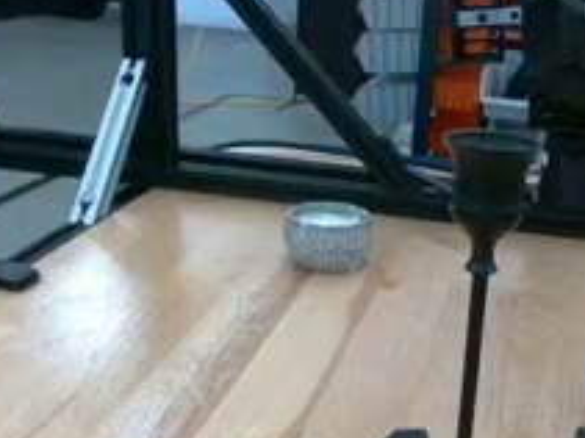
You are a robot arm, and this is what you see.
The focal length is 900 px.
the surface at (406, 334) distance from lens: 53.6 cm
viewer distance to the surface at (189, 364): 49.3 cm
the surface at (42, 250) camera depth: 65.8 cm
